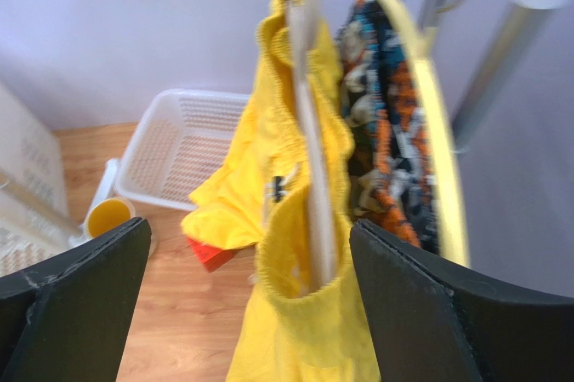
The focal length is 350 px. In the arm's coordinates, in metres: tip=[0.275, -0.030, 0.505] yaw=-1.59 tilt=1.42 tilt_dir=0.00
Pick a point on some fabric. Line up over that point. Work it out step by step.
Fabric: at (391, 173)
Spot straight below the gripper: (288, 350)
Gap right in the image: about 0.097 m
Gap up in the image: about 0.086 m
Image right, in the arm's axes = (cos(yaw), sin(yaw)) = (cos(-1.59), sin(-1.59)) = (-0.019, -1.000)
Image up, in the arm's axes = (-sin(yaw), cos(yaw)) = (1.000, -0.019)
Move = gap right * image right + gap up * image up = 0.097 * (-0.019, -1.000) + 0.086 * (1.000, -0.019) = (0.084, -0.099) m
Goal = tip + move = (0.275, -0.030) + (0.084, -0.099) = (0.359, -0.129) m
Distance to move = sqrt(0.084^2 + (-0.099)^2) = 0.130 m
Lined up already (within 0.02 m)? 0.130 >= 0.02, so no
